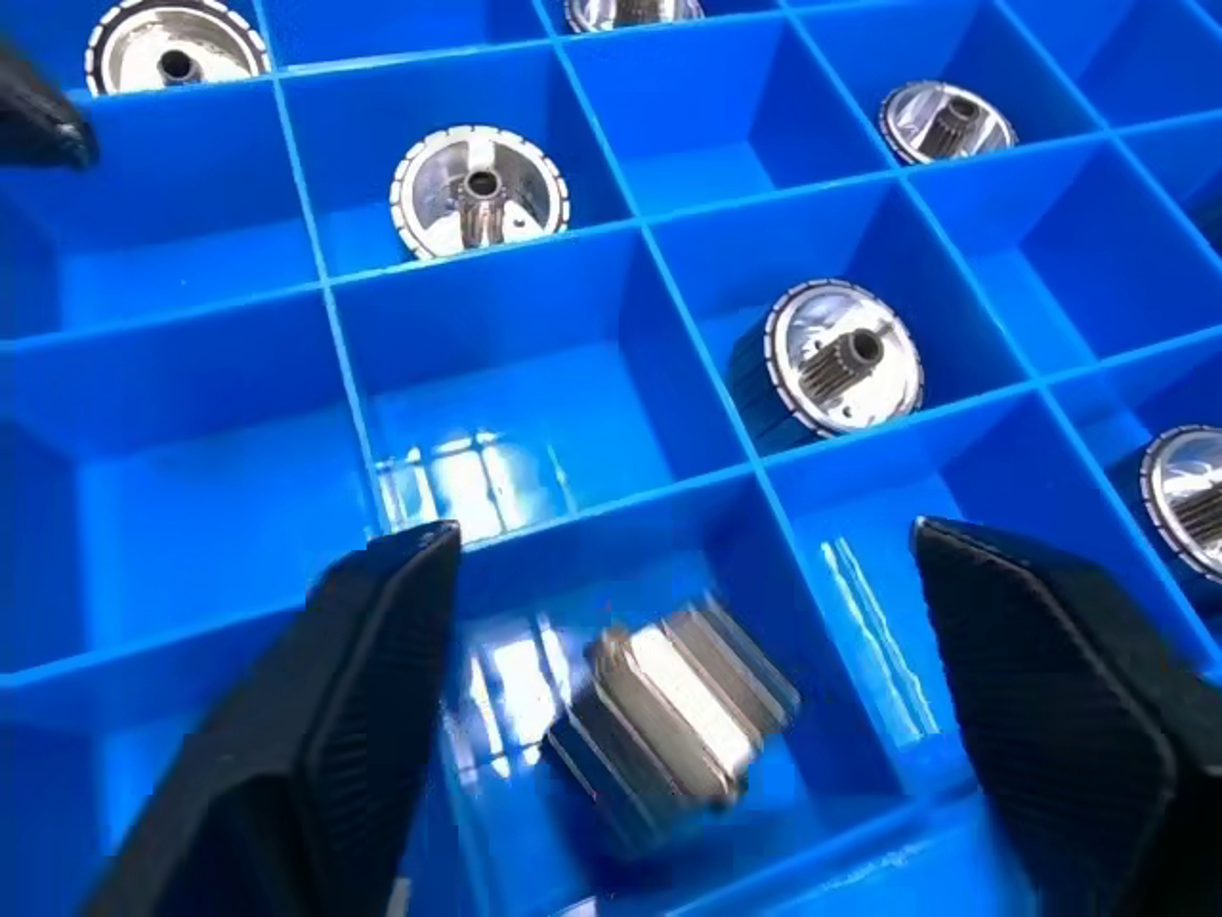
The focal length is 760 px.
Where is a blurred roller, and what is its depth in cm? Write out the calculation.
Location: (669, 717)
Opposite edges: (583, 784), (758, 648)
Size in the image = sqrt((758 - 583)^2 + (784 - 648)^2) = 222 px
Physical size ≈ 3.3 cm
Distance from the camera = focal length * physical size / size in the image = 760 * 3.3 / 222 = 11.3 cm
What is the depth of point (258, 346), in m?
0.132
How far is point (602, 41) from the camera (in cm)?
16.2
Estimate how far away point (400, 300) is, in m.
0.136
